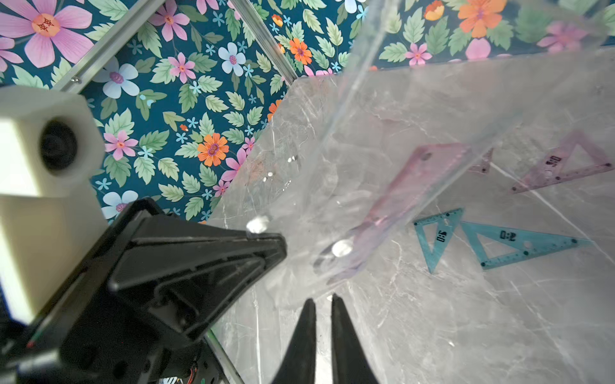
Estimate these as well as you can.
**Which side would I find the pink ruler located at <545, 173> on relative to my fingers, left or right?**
It's right for the pink ruler located at <545, 173>.

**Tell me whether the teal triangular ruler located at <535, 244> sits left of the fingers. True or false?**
False

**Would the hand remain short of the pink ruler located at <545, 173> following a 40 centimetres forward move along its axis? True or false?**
False

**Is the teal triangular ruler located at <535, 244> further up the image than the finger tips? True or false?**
True.

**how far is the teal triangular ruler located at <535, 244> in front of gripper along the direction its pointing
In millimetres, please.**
Estimated 153 millimetres.

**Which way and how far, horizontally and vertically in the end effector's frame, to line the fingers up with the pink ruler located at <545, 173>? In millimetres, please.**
Aligning the claw with the pink ruler located at <545, 173> in the tool frame takes 316 millimetres to the right and 31 millimetres down.

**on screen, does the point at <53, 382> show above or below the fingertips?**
The point at <53, 382> appears below the fingertips in the image.

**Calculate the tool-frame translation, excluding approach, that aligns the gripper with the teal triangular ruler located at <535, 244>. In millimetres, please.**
Go 274 millimetres to the right and 95 millimetres down.

